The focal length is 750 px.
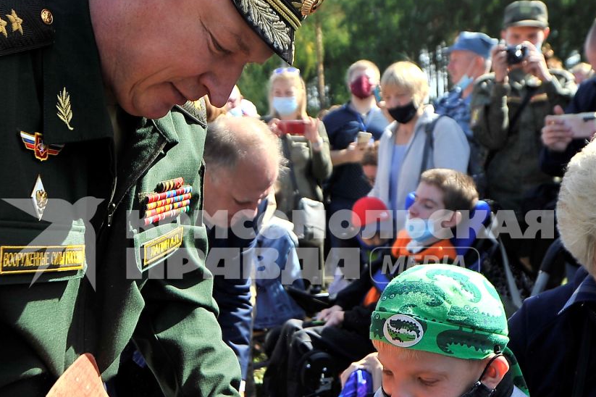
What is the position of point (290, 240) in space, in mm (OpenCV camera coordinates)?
(-48, 279, 4872)

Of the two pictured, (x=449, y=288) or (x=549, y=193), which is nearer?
(x=449, y=288)

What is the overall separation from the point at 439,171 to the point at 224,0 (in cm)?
322

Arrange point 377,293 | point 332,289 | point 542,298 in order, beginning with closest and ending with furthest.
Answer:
point 542,298
point 377,293
point 332,289

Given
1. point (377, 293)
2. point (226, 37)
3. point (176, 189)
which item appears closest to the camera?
point (226, 37)

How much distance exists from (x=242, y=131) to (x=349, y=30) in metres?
30.7

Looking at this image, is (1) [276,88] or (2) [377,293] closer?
(2) [377,293]

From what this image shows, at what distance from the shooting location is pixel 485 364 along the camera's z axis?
1892 mm

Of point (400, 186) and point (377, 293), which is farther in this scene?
point (400, 186)

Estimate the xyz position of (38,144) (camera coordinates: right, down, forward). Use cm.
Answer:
(-46, -9, 133)

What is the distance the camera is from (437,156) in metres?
5.30

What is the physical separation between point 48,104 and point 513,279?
3865mm

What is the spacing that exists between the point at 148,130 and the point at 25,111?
1.09 ft

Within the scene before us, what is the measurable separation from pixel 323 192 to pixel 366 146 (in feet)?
1.85

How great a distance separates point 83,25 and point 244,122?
2.75m

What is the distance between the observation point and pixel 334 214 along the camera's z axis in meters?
6.12

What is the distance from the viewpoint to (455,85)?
285 inches

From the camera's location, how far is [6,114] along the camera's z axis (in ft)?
4.20

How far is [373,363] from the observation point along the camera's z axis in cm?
283

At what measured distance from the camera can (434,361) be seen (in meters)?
1.83

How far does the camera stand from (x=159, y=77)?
1436 millimetres

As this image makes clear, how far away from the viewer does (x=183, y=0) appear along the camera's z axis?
1.38 metres

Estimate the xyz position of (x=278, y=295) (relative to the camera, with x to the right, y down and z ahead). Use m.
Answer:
(-0.13, 0.65, 4.94)
